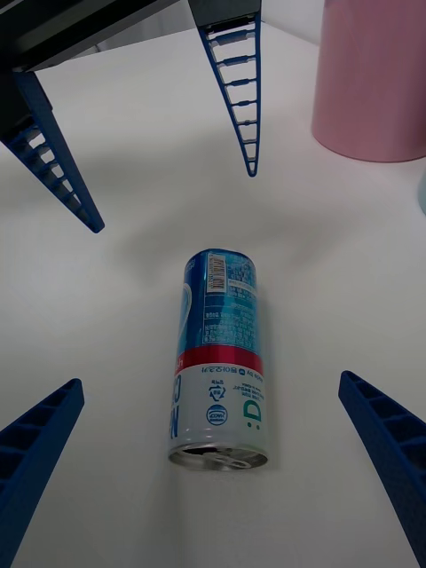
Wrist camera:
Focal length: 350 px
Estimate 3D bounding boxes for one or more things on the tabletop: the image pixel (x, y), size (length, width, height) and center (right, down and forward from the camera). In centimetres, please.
1. blue and white can: [218, 421], [12.6, 5.0, 5.1], [0.5, 4.3, 21.7] cm

